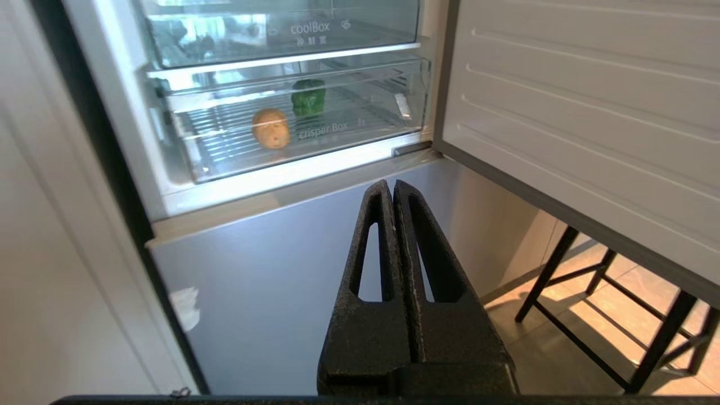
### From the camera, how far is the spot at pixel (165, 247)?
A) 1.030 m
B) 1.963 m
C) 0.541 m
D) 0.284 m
C) 0.541 m

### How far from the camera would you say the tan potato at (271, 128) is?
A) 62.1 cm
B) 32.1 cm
A) 62.1 cm

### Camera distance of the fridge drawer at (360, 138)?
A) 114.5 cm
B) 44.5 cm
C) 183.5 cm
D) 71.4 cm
D) 71.4 cm

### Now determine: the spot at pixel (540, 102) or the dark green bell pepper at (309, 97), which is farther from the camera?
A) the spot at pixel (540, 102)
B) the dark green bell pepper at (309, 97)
B) the dark green bell pepper at (309, 97)

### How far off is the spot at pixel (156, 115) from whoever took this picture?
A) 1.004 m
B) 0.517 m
B) 0.517 m

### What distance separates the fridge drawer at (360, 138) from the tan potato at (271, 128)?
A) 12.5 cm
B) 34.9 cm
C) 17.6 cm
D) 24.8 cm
C) 17.6 cm

